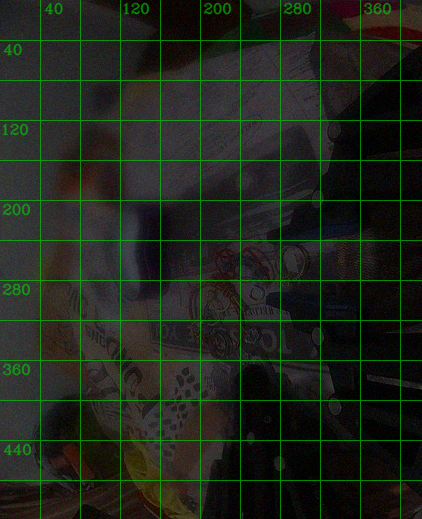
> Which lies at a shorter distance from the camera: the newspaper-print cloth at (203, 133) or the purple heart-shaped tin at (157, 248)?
the newspaper-print cloth
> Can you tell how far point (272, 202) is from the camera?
0.129 m
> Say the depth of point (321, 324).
0.072 m
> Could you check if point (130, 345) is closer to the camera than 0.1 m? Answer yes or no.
no
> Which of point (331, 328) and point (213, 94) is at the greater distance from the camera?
point (213, 94)
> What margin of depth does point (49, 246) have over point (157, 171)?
0.900 m
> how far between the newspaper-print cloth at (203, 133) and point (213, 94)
0.043 m
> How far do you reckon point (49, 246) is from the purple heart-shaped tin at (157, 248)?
1.280 m
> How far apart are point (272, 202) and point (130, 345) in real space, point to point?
0.237 m
